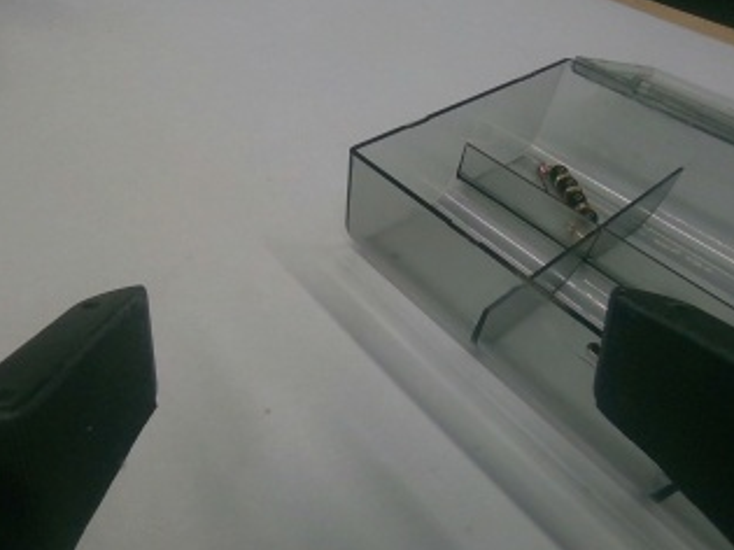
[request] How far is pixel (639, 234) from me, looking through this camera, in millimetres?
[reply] about 214 millimetres
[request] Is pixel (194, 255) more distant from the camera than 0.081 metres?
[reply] yep
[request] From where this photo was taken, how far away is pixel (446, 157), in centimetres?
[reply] about 19.8 centimetres
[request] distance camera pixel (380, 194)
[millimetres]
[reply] about 155 millimetres
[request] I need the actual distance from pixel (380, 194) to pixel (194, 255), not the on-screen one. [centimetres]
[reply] about 7.3 centimetres
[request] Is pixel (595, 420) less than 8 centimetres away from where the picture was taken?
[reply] nope
